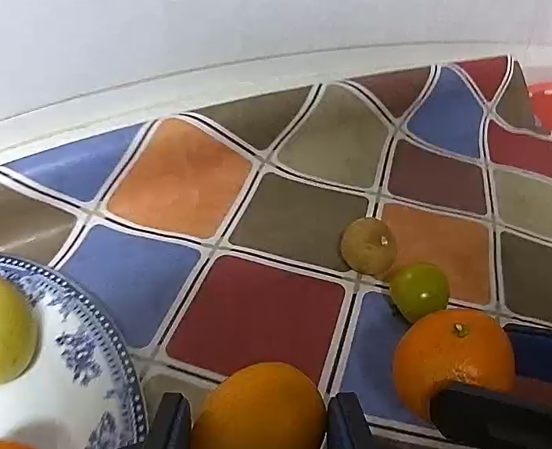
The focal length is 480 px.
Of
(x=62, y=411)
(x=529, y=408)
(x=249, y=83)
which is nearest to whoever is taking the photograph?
(x=529, y=408)

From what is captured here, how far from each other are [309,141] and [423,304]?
0.141 m

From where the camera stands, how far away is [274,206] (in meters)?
0.281

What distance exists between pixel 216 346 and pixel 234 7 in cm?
19.8

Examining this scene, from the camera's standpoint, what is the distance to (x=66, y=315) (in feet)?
0.646

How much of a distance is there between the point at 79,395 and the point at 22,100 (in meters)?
0.167

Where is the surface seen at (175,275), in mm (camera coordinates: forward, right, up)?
(234, -50, -25)

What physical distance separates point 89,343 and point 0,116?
0.144 m

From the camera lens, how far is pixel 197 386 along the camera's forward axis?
0.615 ft

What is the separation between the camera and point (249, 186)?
0.960 feet

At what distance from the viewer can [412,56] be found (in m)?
0.355

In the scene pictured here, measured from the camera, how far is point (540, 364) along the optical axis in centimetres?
14.9

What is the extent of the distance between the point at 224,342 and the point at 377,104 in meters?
0.202

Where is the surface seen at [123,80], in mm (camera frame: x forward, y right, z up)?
(264, -88, 87)

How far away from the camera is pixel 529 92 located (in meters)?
0.439

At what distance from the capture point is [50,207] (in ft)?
0.794

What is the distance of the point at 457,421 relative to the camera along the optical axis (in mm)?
128

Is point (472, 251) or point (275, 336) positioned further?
point (472, 251)

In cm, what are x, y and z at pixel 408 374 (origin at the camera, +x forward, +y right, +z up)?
(14.8, 4.4, -4.8)

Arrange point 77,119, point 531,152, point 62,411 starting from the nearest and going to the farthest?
point 62,411, point 77,119, point 531,152

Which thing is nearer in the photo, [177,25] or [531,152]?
[177,25]

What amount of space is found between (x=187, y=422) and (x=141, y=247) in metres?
0.154

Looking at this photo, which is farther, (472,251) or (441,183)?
(441,183)
